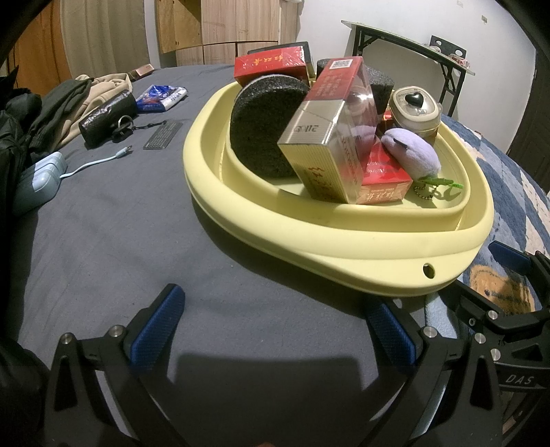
The round tin at 414,110 sits 12.6cm from the camera.
Of the two, the point at 248,163 and the yellow basin at 343,237, the one nearest the camera is the yellow basin at 343,237.
Looking through the camera, the purple plush at 412,154 is about 12.1cm away.
From the flat red box at 384,185 to the round black sponge at 264,130 it is 8.6cm.
Looking through the camera, the grey sheet at 137,240 is about 11.8cm away.
By my estimate, the flat red box at 384,185 is 12.6cm from the camera.
The depth of the point at 180,170 minus the depth of the round black sponge at 264,130 comes out to 4.1cm.
Between the point at 150,273 and the point at 377,344, the one lying at greater depth is the point at 150,273.
